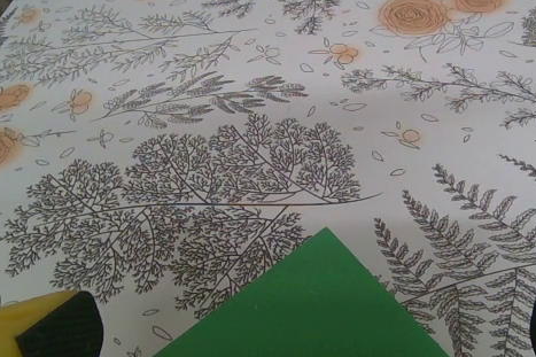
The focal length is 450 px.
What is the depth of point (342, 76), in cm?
23.7
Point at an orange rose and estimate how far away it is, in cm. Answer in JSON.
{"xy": [411, 14], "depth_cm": 26.4}
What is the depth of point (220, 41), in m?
0.27
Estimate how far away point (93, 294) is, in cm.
17.3
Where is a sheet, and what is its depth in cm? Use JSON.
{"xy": [424, 77], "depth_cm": 23.0}
